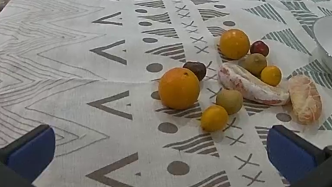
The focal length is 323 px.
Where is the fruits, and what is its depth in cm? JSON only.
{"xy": [229, 101], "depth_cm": 31.3}
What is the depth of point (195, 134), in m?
0.29
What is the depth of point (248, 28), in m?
0.47
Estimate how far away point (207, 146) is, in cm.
28.1
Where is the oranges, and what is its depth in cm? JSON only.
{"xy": [178, 87], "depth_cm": 30.9}
